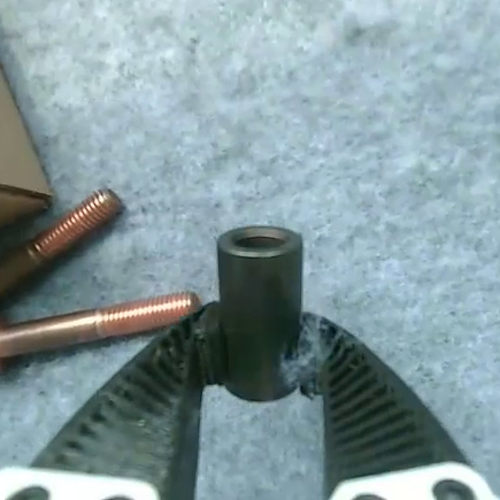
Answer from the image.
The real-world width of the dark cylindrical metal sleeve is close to 1.7 centimetres.
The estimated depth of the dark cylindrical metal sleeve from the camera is 10.2 centimetres.
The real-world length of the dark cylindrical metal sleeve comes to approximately 3.7 centimetres.
